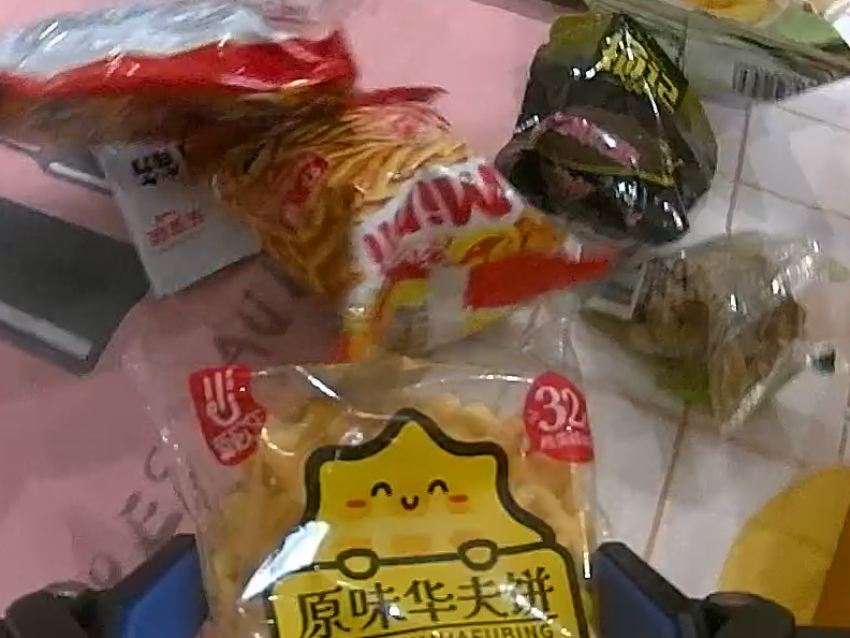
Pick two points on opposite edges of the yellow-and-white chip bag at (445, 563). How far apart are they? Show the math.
True size ≈ 6.5 cm
Edge pixels: (210, 605), (597, 537)
Size in pixels = sqrt((597 - 210)^2 + (605 - 537)^2) = 393 px
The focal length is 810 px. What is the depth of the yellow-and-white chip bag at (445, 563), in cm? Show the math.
Depth = focal length * true size / size in pixels = 810 * 6.5 / 393 = 13.4 cm
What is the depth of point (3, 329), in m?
0.22
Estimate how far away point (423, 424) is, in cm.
13.4
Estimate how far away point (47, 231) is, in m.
0.23
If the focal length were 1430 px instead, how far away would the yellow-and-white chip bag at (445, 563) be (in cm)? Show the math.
Depth = focal length * true size / size in pixels = 1430 * 6.5 / 393 = 23.7 cm
